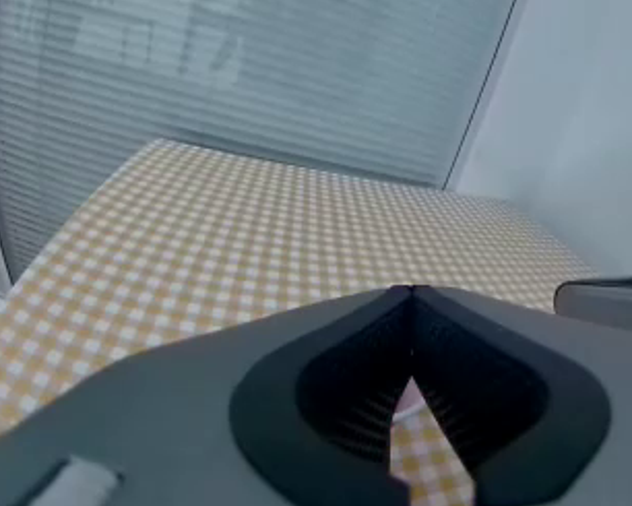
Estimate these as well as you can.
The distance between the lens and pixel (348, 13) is 43.8 centimeters.
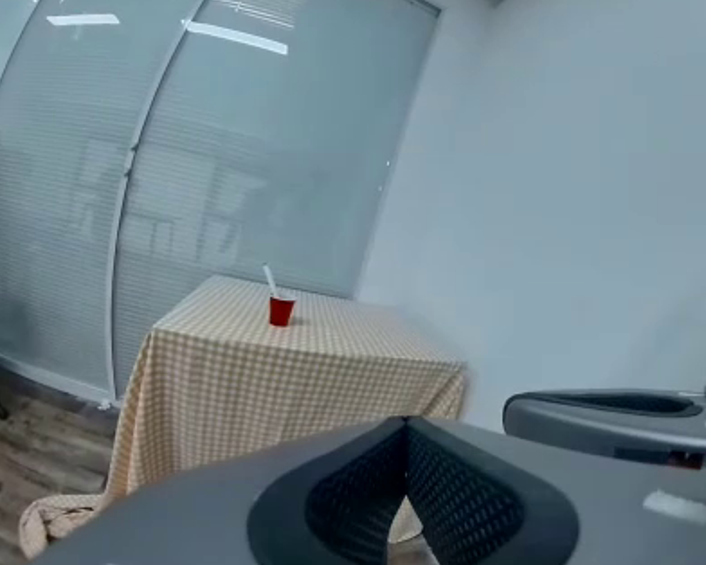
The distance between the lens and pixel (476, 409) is 70.5 centimeters.
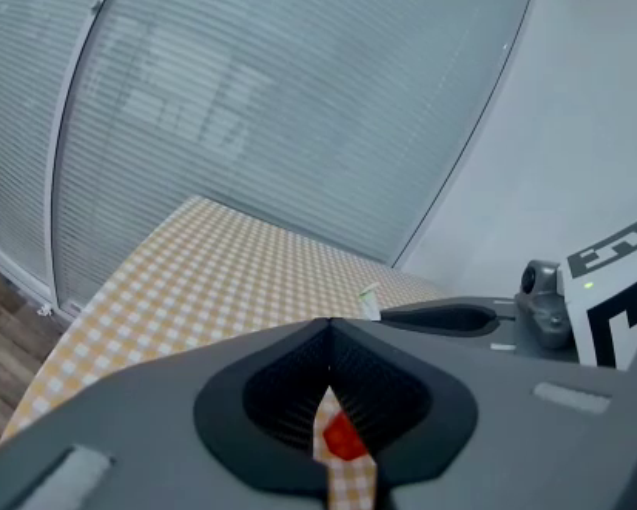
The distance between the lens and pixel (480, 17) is 36.3 centimeters.
